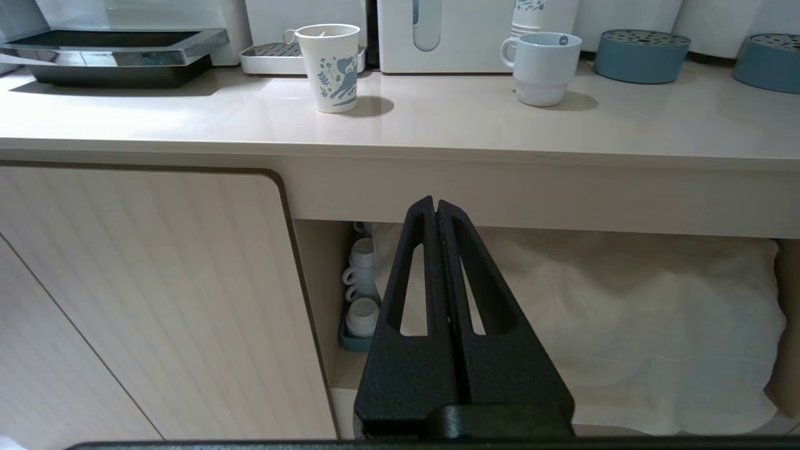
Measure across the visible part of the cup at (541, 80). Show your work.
Physical size ≈ 9.7 cm
Edges: (541, 32), (541, 106)
Size in pixels = 106 - 32 = 74 px
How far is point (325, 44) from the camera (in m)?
0.45
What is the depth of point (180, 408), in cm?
82.4
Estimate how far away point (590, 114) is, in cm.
50.0
